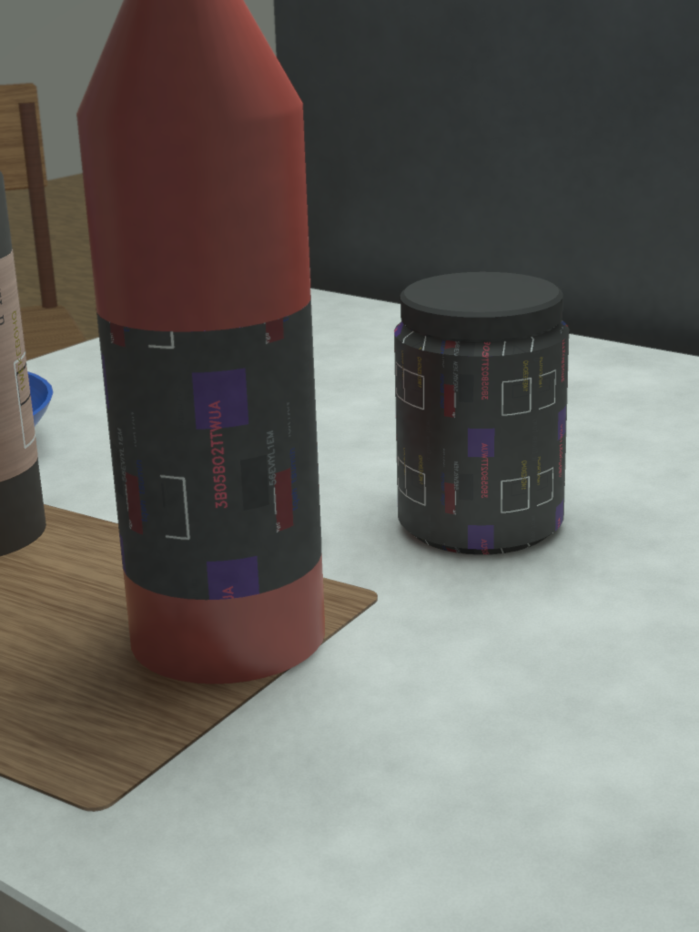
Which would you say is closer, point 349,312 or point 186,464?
point 186,464

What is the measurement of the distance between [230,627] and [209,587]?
0.81 inches

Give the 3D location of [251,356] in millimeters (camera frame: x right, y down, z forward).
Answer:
(-38, -43, 546)

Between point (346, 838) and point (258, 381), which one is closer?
point (346, 838)

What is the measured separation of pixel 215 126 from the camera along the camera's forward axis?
51.0cm

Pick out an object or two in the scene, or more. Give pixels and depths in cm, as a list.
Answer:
- jar (481,410): 67.2 cm

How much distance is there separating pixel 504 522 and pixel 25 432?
0.812ft

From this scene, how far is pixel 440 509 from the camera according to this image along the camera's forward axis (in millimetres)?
698

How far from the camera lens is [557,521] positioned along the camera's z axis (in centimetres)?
71.7

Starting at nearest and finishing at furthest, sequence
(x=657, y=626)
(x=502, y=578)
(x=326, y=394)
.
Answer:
(x=657, y=626) → (x=502, y=578) → (x=326, y=394)

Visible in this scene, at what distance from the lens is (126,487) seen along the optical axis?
1.898ft

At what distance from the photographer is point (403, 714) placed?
1.873 ft

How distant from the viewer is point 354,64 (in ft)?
3.761

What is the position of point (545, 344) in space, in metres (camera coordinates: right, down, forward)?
(0.094, -0.058, 0.672)

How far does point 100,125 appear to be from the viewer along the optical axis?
20.45 inches

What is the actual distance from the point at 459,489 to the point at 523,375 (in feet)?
0.214

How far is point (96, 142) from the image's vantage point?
524 millimetres

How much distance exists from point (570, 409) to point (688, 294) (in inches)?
7.25
